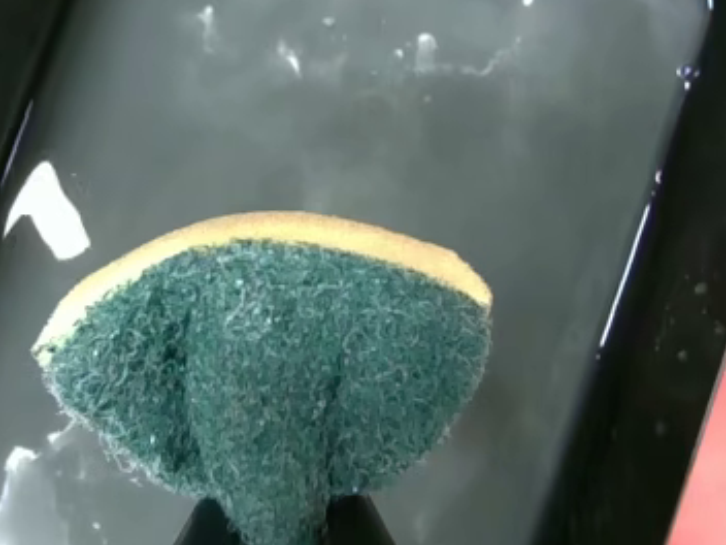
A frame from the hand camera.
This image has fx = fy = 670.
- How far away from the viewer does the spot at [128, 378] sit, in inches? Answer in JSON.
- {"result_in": 3.1}
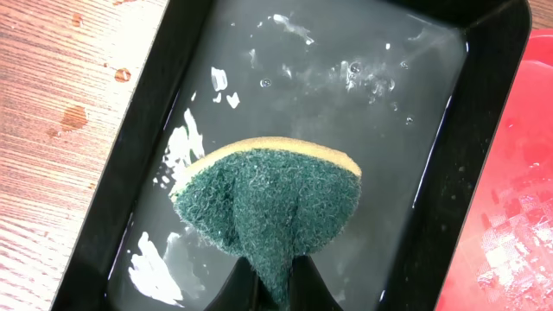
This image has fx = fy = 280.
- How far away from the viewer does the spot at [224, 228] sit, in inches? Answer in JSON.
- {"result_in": 3.3}
